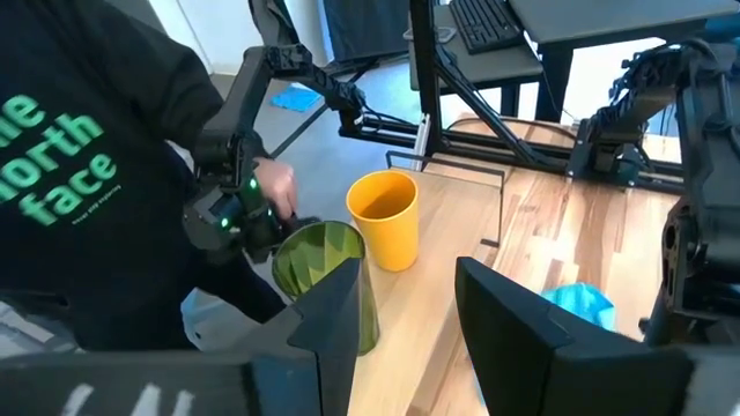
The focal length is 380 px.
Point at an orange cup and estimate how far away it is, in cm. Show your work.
Location: (384, 192)
Endpoints: (382, 171), (382, 267)
Span in the image = 267 - 171 = 96 px
True span ≈ 12.7 cm
Depth = focal length · true span / span in the image = 380 · 12.7 / 96 = 50.3 cm
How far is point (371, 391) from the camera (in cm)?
41.2
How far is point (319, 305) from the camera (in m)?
0.075
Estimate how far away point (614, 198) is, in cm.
72.8
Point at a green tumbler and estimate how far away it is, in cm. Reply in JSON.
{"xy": [327, 243], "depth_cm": 38.4}
